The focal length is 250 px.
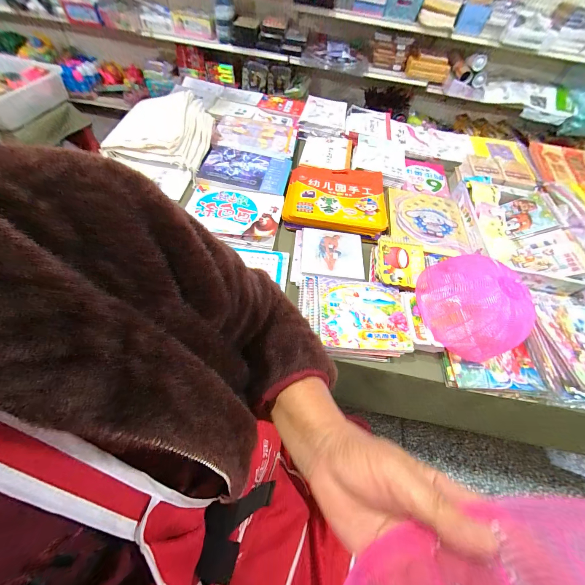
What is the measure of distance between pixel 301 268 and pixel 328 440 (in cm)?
53.2

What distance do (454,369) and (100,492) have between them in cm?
66.0

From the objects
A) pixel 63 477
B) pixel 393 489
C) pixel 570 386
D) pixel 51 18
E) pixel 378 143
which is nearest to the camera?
pixel 63 477

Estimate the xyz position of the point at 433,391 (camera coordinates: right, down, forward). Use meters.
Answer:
(0.341, 0.239, 0.615)

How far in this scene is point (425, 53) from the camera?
5.017 feet

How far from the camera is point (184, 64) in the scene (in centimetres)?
176.6

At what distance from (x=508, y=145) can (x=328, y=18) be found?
1211 mm

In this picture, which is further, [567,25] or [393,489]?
[567,25]

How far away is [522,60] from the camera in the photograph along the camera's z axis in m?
1.507

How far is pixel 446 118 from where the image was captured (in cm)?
194.1

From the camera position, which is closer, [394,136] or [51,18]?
[394,136]

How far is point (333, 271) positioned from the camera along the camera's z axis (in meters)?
0.703

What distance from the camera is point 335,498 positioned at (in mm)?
188

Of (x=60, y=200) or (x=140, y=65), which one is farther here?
(x=140, y=65)

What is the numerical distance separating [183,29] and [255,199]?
1.598 m

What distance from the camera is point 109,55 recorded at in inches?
68.04

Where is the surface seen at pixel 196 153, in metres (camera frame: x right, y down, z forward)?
(-0.345, -0.499, 0.911)

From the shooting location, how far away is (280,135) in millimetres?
985

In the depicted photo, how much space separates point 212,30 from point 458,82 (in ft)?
4.873

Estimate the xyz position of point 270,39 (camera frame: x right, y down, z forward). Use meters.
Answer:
(-0.130, -1.514, 1.523)

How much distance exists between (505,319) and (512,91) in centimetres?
188.0

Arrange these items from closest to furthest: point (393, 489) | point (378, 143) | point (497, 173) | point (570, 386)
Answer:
point (393, 489) → point (570, 386) → point (497, 173) → point (378, 143)

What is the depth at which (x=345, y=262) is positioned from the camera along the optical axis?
717mm
